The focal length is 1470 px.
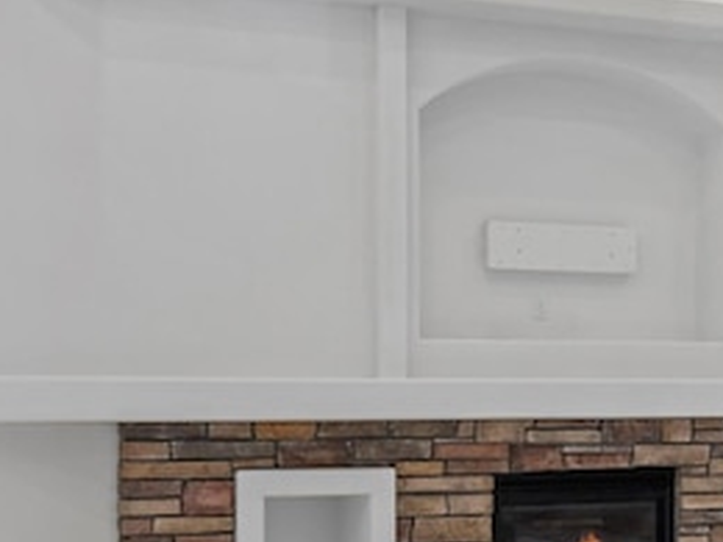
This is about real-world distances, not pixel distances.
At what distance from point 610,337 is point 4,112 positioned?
293cm

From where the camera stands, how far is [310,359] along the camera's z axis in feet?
20.8

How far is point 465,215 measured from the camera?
22.4ft

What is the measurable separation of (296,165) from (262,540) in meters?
1.59

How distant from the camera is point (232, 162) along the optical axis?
20.7 ft

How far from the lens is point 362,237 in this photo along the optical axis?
644cm

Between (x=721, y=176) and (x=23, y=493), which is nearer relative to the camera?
(x=23, y=493)

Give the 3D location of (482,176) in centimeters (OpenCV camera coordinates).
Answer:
(57, -44, 688)

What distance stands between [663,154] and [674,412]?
141cm

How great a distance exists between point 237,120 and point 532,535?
2.28 m

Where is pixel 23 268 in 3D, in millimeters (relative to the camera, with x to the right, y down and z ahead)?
(-1293, -5, 5892)

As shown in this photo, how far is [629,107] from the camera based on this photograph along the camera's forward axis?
711 centimetres

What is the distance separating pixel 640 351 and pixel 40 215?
2758 mm

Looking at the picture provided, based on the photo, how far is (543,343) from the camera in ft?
22.0

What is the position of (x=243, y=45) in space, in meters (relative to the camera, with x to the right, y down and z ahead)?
(-0.48, -0.94, 6.33)

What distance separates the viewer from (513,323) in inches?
270

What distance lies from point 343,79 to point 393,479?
68.3 inches

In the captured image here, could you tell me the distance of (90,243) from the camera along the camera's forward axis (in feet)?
19.8

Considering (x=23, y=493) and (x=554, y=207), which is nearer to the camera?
(x=23, y=493)

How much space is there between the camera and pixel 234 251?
6291 mm
